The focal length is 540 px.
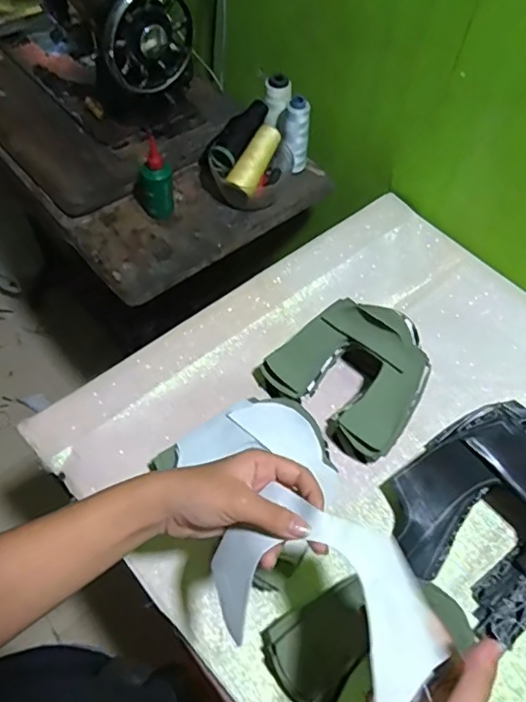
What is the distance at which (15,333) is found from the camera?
1578mm

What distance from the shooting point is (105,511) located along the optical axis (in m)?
0.37

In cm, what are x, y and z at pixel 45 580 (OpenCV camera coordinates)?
(-14.0, 14.9, 35.1)

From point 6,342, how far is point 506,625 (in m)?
1.45

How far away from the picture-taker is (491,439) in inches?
20.97

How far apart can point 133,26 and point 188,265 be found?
1.043ft

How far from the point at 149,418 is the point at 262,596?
226 millimetres

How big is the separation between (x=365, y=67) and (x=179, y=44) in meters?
0.26

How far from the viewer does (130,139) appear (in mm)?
858

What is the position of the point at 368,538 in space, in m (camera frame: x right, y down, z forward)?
(0.074, 0.132, 0.380)

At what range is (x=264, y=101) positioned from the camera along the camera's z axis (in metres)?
0.81

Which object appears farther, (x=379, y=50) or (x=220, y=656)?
(x=379, y=50)

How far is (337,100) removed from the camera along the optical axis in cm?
82.0

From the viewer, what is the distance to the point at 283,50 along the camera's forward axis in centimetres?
84.1

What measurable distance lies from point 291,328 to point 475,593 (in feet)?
1.16

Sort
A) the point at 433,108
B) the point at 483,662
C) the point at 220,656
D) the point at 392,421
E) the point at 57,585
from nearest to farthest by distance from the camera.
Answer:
the point at 483,662 < the point at 57,585 < the point at 220,656 < the point at 392,421 < the point at 433,108

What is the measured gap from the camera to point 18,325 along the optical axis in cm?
160.0

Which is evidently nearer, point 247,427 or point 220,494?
point 220,494

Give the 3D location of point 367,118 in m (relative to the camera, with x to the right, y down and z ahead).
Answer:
(0.154, -0.342, 0.799)

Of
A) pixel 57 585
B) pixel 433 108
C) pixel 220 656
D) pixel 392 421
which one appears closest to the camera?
pixel 57 585

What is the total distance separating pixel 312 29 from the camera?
0.79 m

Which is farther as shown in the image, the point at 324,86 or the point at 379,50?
the point at 324,86

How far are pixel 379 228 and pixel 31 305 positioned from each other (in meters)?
1.20
